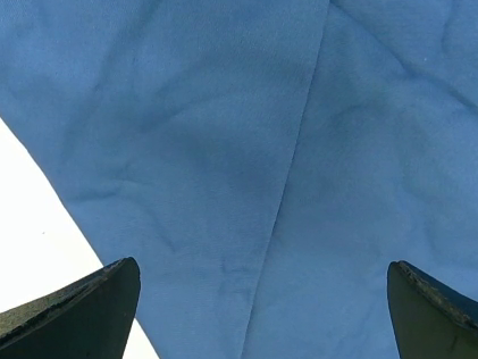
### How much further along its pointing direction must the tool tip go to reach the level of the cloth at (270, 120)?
10.2 centimeters.

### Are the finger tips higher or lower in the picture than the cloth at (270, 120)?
Lower.

